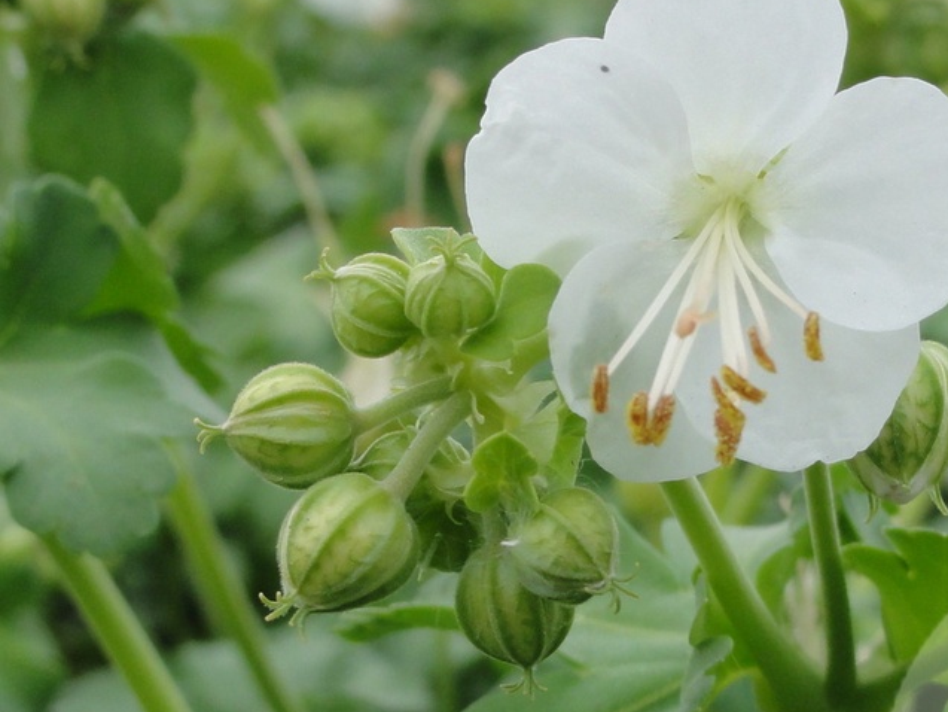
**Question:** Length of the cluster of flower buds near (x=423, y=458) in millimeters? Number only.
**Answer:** 23

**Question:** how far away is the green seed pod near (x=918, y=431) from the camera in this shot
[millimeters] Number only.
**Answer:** 134

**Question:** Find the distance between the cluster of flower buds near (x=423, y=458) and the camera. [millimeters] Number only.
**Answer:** 133

